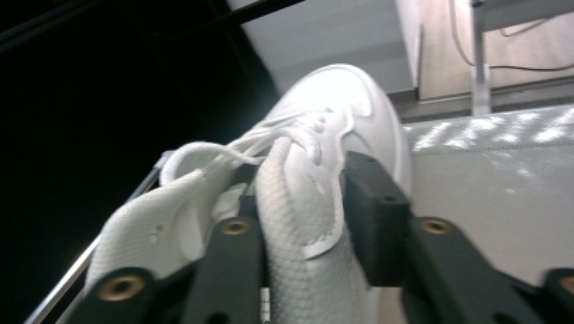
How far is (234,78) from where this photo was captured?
131.0 cm

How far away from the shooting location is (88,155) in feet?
3.29

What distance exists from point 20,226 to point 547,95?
6.256 feet

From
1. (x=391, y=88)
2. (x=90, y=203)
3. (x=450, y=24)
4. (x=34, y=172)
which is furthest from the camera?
(x=450, y=24)

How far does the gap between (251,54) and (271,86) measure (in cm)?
20.4

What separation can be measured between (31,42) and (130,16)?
314mm

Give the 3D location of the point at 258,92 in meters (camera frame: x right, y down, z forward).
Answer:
(-0.124, -0.307, 1.349)

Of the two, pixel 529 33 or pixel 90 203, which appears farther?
pixel 529 33

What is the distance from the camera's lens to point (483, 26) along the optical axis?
1244mm

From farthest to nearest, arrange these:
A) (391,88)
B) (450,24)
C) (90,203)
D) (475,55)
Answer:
(450,24)
(391,88)
(475,55)
(90,203)

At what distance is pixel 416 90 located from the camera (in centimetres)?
153.9

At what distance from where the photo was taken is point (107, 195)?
1043 millimetres

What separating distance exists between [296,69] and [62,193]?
3.820ft

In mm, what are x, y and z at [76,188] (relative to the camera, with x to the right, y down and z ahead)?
(-666, 83, 974)

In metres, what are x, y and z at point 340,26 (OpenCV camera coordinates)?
(0.248, -0.631, 1.408)

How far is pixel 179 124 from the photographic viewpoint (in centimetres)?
127.7

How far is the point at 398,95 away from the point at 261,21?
0.78 metres

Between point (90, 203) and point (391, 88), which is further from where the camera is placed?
point (391, 88)

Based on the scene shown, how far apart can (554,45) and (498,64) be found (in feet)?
0.77

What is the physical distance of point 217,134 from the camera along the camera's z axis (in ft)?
4.60

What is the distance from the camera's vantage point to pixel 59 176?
0.94m

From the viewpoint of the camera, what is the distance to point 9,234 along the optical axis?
0.84 m

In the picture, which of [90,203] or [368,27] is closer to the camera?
[90,203]
